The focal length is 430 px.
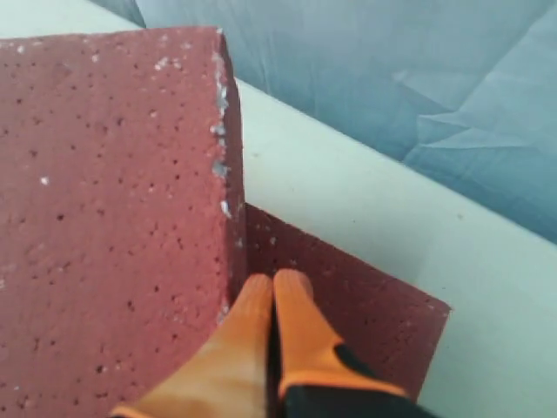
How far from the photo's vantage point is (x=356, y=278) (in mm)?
195

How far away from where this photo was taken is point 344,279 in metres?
0.194

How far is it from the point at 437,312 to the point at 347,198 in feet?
0.280

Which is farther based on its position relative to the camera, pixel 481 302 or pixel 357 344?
pixel 481 302

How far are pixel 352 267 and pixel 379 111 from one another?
115 millimetres

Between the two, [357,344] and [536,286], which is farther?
[536,286]

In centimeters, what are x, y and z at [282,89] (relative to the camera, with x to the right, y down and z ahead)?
(0.3, -6.9, 29.0)

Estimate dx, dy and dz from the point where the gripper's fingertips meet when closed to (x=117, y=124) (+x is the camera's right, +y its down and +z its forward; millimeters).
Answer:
(-46, -51, 4)

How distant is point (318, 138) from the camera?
0.267 metres

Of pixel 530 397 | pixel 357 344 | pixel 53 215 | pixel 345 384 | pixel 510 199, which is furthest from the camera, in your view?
pixel 510 199

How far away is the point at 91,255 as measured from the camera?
119 millimetres

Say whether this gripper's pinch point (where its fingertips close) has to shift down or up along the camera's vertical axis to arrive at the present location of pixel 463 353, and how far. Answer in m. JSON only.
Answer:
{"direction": "down", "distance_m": 0.057}

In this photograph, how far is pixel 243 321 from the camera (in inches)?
3.47

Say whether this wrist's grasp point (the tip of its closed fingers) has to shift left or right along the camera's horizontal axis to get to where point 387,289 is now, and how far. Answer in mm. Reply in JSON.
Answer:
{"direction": "right", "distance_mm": 50}

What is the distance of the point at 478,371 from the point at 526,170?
0.116m

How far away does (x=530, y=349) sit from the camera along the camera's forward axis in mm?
237

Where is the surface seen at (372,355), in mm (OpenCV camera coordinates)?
(41, 72, 188)

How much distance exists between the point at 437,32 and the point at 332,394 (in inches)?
7.88

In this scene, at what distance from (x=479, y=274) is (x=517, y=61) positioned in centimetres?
11.6

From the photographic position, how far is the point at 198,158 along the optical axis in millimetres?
122

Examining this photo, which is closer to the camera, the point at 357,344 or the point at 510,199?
the point at 357,344

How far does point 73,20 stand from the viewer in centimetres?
27.7

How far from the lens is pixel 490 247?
250 mm

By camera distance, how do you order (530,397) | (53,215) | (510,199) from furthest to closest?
(510,199), (530,397), (53,215)

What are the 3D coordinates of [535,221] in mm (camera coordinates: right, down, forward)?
(164, 20, 276)

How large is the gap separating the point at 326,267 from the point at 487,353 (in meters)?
0.114

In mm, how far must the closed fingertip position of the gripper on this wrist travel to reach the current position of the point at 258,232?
80
